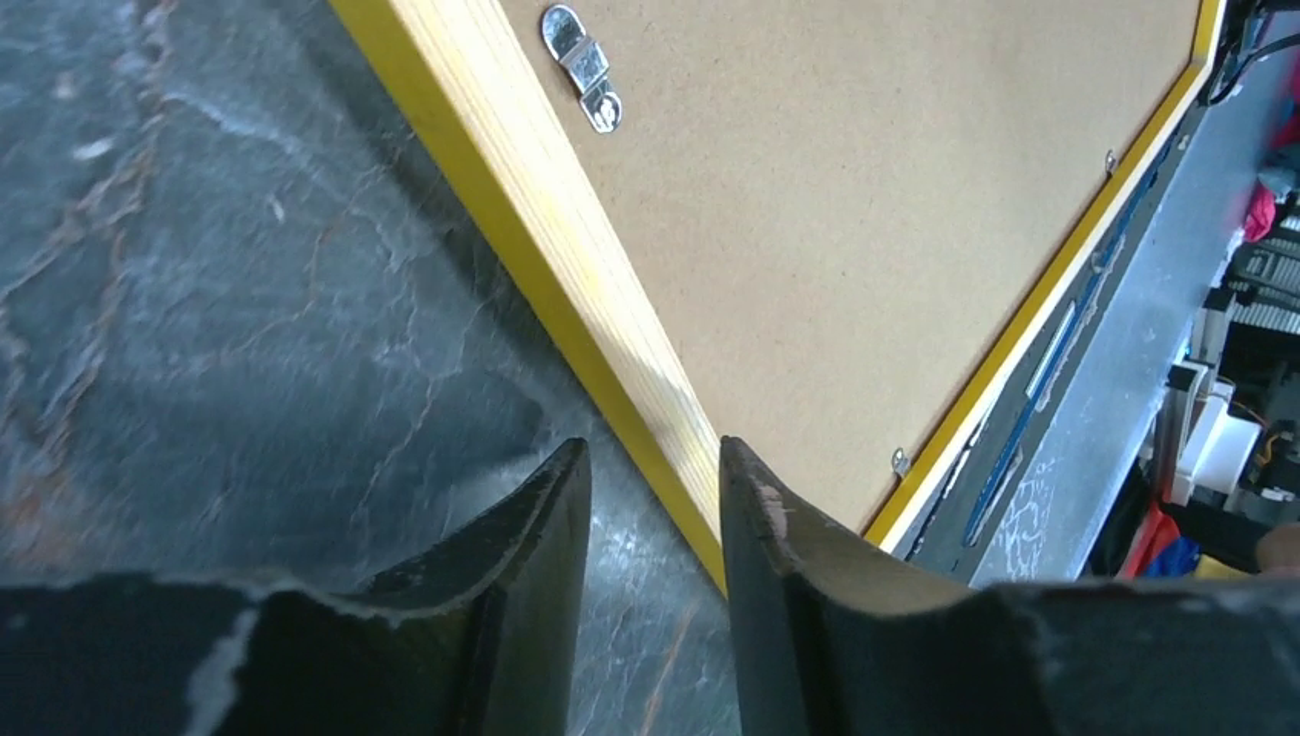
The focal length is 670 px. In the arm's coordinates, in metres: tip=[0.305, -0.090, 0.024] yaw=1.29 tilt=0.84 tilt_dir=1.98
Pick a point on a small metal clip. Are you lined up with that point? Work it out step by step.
Small metal clip: pixel (575, 49)
Where the gripper would land, going straight down: (649, 451)
Offset right in the picture ≈ -0.013 m
Offset up in the picture ≈ 0.082 m
Picture right, in the arm's axes = (cos(yaw), sin(yaw)) = (cos(1.29), sin(1.29)) = (0.277, 0.961)
Picture up, in the arm's axes = (-sin(yaw), cos(yaw)) = (-0.961, 0.277)
Move = offset right × picture right + offset up × picture up = -0.013 × (0.277, 0.961) + 0.082 × (-0.961, 0.277) = (-0.082, 0.010) m
Target = tip + move = (0.305, -0.090) + (-0.082, 0.010) = (0.223, -0.080) m
Length of the move = √((-0.082)² + 0.010²) = 0.083 m
Lined up (within 0.02 m)? 0.083 ≥ 0.02, so no
